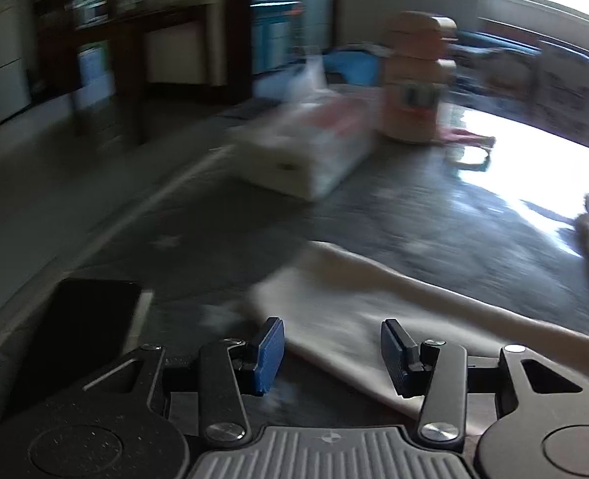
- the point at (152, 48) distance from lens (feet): 8.1
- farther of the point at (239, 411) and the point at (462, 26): point at (462, 26)
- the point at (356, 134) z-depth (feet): 1.1
